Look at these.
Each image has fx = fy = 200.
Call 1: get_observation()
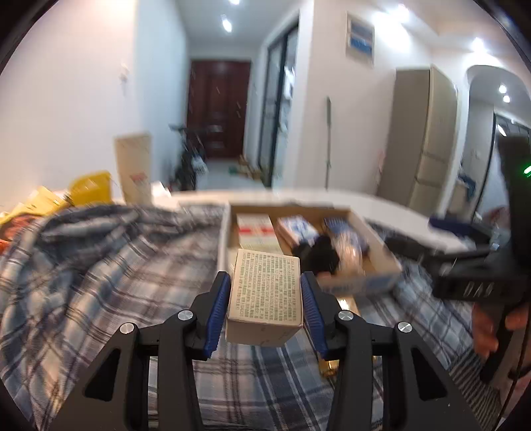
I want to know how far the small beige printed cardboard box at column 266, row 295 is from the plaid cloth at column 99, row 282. 208 mm
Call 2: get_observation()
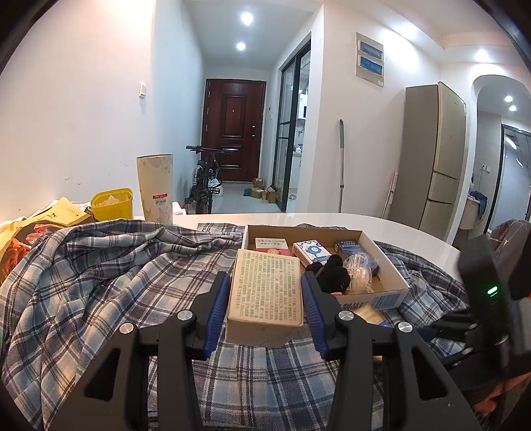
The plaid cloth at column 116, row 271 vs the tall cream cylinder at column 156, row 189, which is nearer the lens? the plaid cloth
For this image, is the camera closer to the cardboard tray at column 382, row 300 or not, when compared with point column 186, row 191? yes
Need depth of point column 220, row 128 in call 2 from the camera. 3625 mm
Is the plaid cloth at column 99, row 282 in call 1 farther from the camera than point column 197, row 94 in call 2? no
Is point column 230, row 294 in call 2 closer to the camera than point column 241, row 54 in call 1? yes
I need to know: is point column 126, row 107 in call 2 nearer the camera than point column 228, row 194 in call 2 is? yes
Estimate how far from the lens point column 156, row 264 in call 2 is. 278 mm
